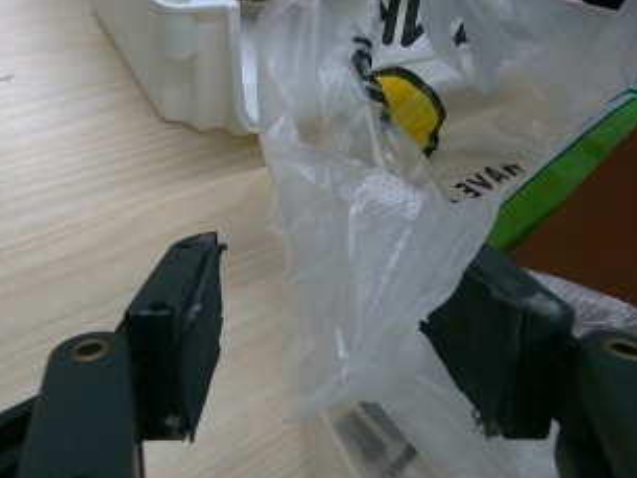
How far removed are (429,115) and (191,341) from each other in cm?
22.7

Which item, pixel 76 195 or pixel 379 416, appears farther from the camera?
pixel 76 195

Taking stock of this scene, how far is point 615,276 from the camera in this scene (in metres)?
0.132

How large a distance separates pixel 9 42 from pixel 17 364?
21.4 centimetres

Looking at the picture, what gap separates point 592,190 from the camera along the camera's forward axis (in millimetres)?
135

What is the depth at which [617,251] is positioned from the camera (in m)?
0.131

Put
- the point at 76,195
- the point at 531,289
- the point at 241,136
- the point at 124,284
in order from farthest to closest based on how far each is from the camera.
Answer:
the point at 241,136 > the point at 76,195 > the point at 124,284 > the point at 531,289

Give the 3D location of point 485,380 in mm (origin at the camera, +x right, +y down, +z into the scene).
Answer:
(29, 24, 80)

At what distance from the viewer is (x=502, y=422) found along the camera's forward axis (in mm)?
76

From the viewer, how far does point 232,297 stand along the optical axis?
19.5cm

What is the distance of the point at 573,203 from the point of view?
0.460 feet

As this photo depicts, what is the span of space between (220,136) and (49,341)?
141mm

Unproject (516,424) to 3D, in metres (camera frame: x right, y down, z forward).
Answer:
(0.032, 0.030, 0.076)

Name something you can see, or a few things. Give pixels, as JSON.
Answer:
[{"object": "clear plastic bag", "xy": [370, 243]}]

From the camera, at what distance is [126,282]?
0.186m

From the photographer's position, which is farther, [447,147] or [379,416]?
[447,147]

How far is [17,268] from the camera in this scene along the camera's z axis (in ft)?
0.584

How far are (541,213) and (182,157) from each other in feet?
0.566
